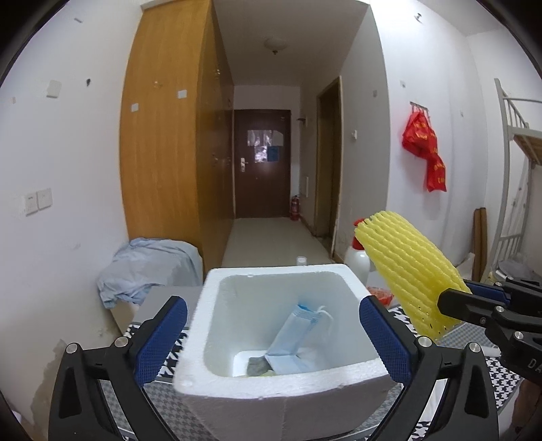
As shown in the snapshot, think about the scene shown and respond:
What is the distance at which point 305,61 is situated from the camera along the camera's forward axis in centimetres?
211.5

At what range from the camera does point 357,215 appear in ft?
5.65

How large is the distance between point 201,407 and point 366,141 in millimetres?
1800

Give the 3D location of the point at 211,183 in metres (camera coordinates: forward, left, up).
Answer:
(1.724, 0.533, 0.454)

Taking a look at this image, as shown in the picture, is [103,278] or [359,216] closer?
[103,278]

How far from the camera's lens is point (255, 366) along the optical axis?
9.77 inches

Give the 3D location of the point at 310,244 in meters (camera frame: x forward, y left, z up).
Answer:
(2.723, -0.501, -0.107)

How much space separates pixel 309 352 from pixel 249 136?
3.73 m

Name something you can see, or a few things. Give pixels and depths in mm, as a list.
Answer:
- white foam box [338,377]: 111 mm
- blue face mask [298,333]: 250 mm

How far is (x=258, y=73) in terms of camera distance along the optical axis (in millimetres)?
2608

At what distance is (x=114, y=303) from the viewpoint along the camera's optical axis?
0.85 meters

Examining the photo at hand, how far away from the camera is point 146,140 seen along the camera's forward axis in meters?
1.08

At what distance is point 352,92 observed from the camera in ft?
4.89

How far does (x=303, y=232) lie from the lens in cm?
318.3

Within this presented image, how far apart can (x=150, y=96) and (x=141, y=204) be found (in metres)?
0.75

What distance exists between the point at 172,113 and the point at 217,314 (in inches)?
52.67

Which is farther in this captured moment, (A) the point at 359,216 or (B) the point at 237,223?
(B) the point at 237,223

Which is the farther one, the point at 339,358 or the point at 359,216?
the point at 359,216
